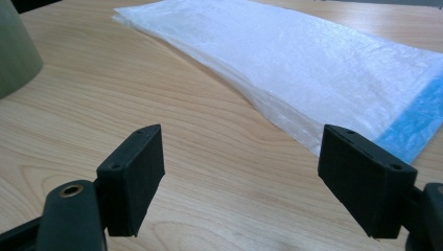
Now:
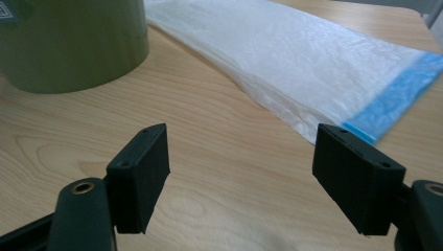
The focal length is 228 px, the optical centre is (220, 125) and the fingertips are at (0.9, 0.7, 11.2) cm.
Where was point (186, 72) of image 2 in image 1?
[195, 89]
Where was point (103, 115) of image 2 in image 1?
[111, 141]
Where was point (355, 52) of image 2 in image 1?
[376, 60]
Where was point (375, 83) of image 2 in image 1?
[401, 95]
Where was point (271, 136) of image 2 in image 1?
[288, 162]
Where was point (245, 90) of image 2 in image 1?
[257, 108]
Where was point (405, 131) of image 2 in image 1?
[440, 152]
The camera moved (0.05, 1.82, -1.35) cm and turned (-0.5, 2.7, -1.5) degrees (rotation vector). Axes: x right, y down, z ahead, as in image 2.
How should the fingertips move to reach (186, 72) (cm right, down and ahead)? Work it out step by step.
Match in image 1: (195, 89)
Lens distortion: small
Without the rotation = (195, 89) rotated by (0.5, -2.7, 1.5) degrees = (185, 86)
Parallax in y = 86 - 72 = 14 px
Pixels from centre = 86 - 125 = -39 px
Depth = (focal length * move down - pixels from centre * move ahead) / parallax = (228 * 1.82 - (-39) * (-1.35)) / 14 = (414.96 - 52.65) / 14 = 362.31 / 14 = 25.9 cm
Right of the camera = (x - centre x) * depth / focal length = (186 - 220) * 25.9 / 228 = -3.9 cm
Down from the camera = (y - centre y) * depth / focal length = (72 - 125) * 25.9 / 228 = -6.0 cm
From the fingertips = (right, down, depth) - fingertips = (-3.9, -6.0, 25.9) - (0.9, 0.7, 11.2) = (-4.8, -6.7, 14.7) cm
If I closed now, would that point be between the fingertips? no
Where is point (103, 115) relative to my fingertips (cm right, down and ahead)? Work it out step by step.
Match in image 1: (111, 141)
Lens distortion: small
Without the rotation = (111, 141) rotated by (0.5, -2.7, 1.5) degrees = (97, 136)
Parallax in y = 136 - 115 = 21 px
Pixels from centre = 136 - 125 = 11 px
Depth = (focal length * move down - pixels from centre * move ahead) / parallax = (228 * 1.82 - 11 * (-1.35)) / 21 = (414.96 - (-14.85)) / 21 = 429.81 / 21 = 20.5 cm
Right of the camera = (x - centre x) * depth / focal length = (103 - 220) * 20.5 / 228 = -10.5 cm
Down from the camera = (y - centre y) * depth / focal length = (115 - 125) * 20.5 / 228 = -0.9 cm
From the fingertips = (right, down, depth) - fingertips = (-10.5, -0.9, 20.5) - (0.9, 0.7, 11.2) = (-11.4, -1.6, 9.3) cm
If I closed now, would that point be between the fingertips? no
